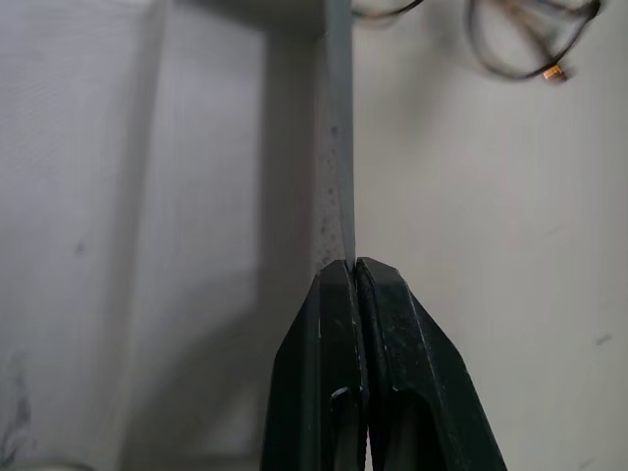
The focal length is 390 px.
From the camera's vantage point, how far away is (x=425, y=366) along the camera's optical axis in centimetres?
6.1

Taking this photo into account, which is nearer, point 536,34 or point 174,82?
point 174,82

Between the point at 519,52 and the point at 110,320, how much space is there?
0.611 feet

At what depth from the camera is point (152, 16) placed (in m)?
0.13

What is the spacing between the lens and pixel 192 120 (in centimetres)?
12.5

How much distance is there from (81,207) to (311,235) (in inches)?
2.69

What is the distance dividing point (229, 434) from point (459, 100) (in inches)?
5.62

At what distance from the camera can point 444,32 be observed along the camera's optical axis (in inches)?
6.24

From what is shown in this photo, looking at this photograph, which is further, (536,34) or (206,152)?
(536,34)

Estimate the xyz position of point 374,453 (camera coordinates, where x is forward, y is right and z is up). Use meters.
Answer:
(0.065, 0.010, -0.037)

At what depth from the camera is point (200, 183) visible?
12.1 centimetres

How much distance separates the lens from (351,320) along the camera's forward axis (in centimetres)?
7.0

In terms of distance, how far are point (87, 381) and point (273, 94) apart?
0.10 meters

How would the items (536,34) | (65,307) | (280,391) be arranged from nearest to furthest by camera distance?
(280,391) → (65,307) → (536,34)

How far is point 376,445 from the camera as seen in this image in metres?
0.06

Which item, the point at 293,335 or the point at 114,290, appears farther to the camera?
the point at 114,290

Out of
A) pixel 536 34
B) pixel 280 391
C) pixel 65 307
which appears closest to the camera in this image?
pixel 280 391

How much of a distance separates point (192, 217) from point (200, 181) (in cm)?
1.2

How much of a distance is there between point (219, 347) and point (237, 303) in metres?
0.01

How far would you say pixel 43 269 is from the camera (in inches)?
4.21

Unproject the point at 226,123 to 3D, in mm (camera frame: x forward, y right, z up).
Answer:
(127, -29, 37)

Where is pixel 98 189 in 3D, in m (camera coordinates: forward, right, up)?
(0.115, -0.064, 0.014)

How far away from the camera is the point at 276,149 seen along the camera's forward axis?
0.422 feet
